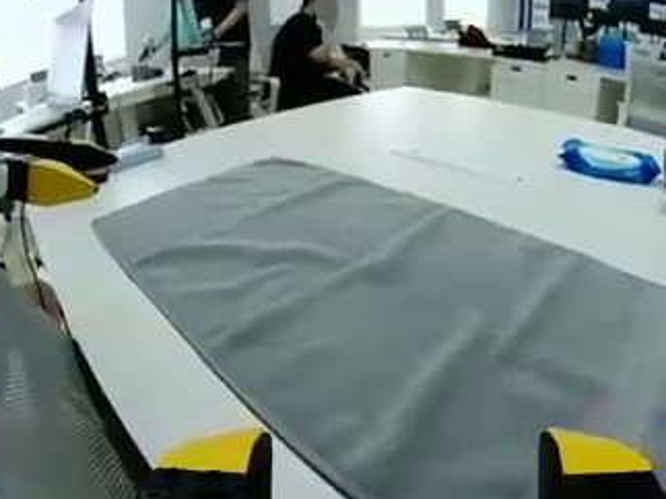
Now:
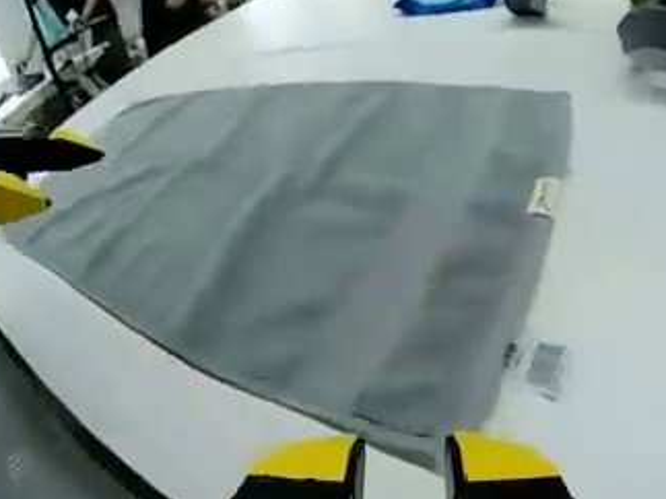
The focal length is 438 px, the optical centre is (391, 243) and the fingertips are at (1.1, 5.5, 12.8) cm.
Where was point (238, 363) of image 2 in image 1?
out of view
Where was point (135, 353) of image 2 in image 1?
[301, 481]
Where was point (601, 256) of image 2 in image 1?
out of view
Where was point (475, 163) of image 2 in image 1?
[658, 368]
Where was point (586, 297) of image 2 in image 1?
out of view
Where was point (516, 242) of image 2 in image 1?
out of view
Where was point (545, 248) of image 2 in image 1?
out of view
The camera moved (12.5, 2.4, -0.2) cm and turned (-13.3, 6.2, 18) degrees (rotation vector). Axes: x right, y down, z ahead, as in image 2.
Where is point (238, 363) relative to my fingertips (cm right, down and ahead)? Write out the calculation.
Match in image 1: out of view, so can't triangulate
Depth by eye ~ 22.7 cm
Right of the camera ~ -8.6 cm
Down from the camera ~ 6.7 cm
Offset = (right, down, depth) - fingertips = (-8.6, 6.7, 22.7) - (1.1, 5.5, 12.8) = (-9.7, 1.2, 9.9) cm
Would the fingertips close on that exact spot? no
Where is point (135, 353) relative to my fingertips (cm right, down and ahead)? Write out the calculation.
Match in image 1: (301, 481)
Lens distortion: too large to triangulate
Depth by eye ~ 24.6 cm
Right of the camera ~ -16.9 cm
Down from the camera ~ 7.3 cm
Offset = (right, down, depth) - fingertips = (-16.9, 7.3, 24.6) - (1.1, 5.5, 12.8) = (-18.0, 1.8, 11.8) cm
Would the fingertips close on that exact spot? no
